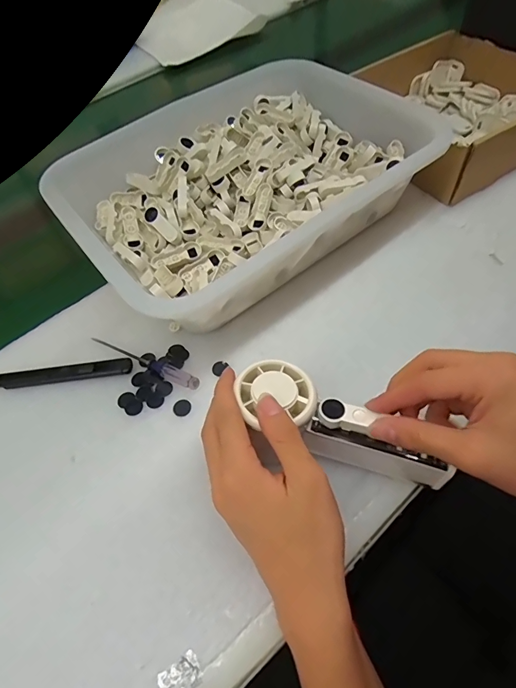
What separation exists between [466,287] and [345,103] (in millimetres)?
259

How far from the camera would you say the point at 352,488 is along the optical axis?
28.5 cm

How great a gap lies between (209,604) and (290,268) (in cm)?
27.4

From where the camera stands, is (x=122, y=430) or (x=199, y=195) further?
(x=199, y=195)

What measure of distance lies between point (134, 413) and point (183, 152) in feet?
0.941

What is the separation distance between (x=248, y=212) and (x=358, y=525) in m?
0.308

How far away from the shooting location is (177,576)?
26.9 cm

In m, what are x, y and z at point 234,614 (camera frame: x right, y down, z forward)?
(-0.015, 0.170, 0.253)

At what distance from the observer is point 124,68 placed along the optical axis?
72.2 centimetres

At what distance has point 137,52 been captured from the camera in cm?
73.2

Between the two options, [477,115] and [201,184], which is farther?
[477,115]

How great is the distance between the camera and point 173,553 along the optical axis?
10.94 inches

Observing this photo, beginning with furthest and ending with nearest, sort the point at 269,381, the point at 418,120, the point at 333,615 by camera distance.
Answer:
1. the point at 418,120
2. the point at 269,381
3. the point at 333,615

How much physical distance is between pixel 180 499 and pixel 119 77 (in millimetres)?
751

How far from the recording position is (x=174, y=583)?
0.266 metres

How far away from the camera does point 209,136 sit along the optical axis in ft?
1.495

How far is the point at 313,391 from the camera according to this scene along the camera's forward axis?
0.912ft

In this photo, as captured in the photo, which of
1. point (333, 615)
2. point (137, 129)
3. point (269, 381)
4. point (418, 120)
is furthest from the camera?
point (137, 129)

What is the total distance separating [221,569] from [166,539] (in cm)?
4.4

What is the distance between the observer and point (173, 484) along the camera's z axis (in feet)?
1.008

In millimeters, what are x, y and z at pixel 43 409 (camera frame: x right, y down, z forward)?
(-184, 56, 346)

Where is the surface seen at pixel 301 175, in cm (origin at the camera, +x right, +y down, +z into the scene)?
(4.6, -17.4, 41.8)

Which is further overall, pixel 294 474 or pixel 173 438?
pixel 173 438
